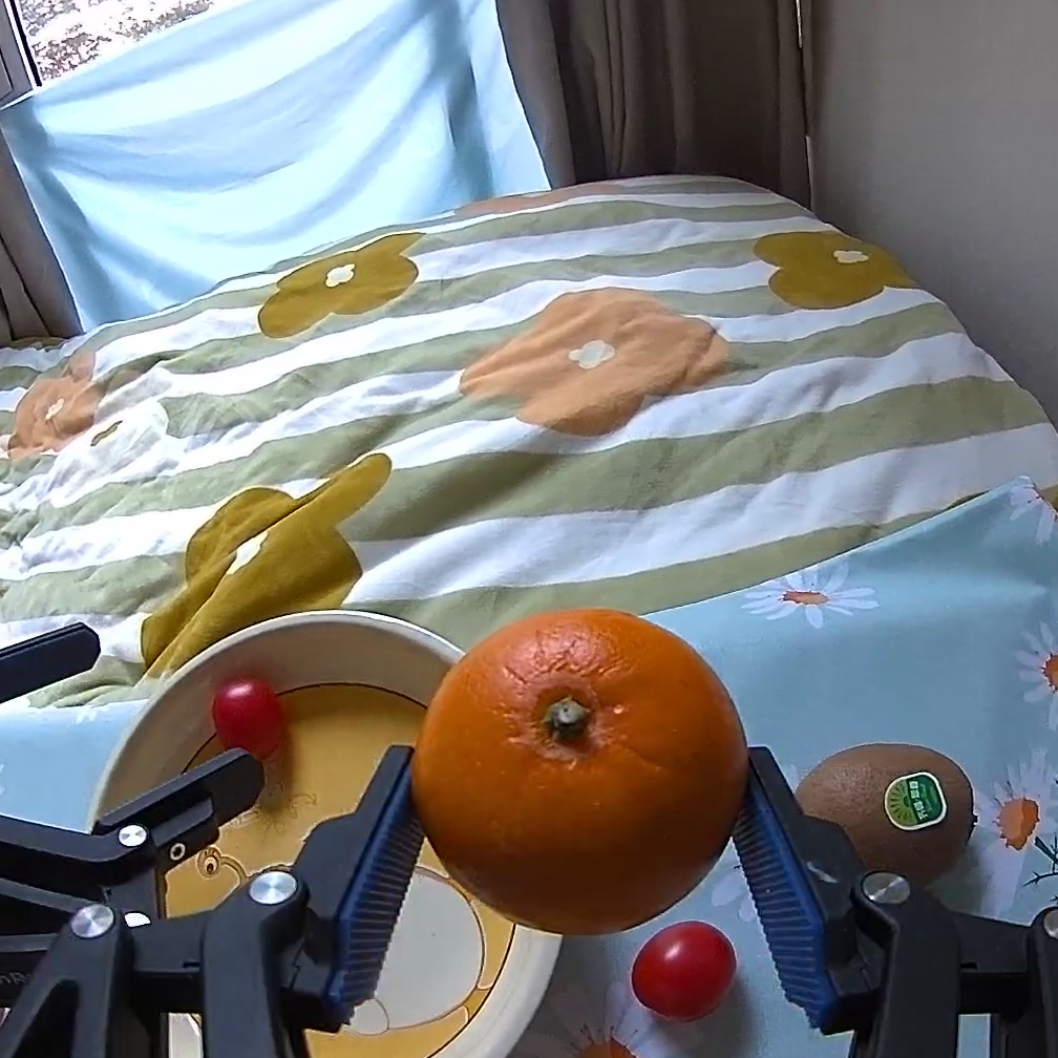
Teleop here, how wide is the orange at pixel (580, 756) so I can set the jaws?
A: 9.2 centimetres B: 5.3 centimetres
B

